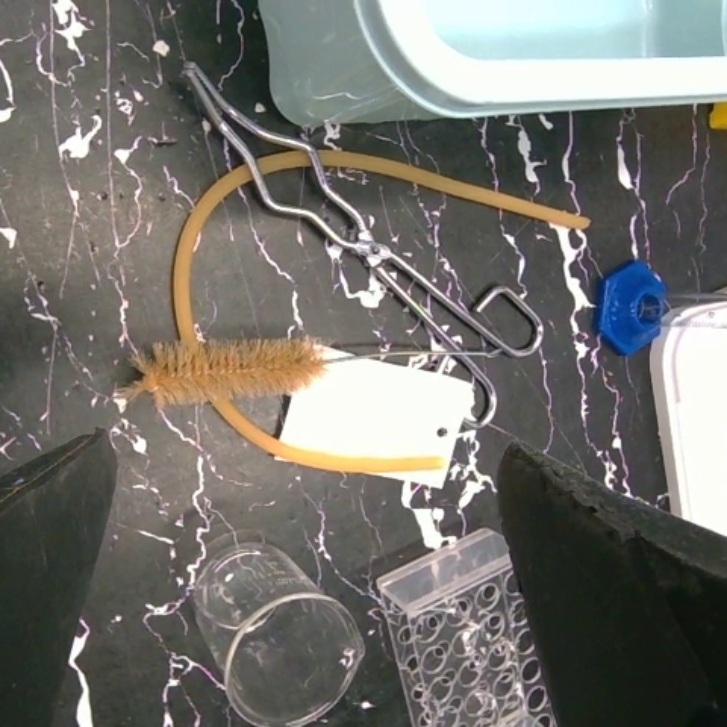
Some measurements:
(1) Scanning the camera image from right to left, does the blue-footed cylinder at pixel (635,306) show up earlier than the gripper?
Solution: Yes
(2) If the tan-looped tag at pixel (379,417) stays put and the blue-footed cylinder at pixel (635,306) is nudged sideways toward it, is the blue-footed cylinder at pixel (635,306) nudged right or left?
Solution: Left
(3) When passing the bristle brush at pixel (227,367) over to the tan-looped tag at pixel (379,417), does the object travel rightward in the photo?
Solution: Yes
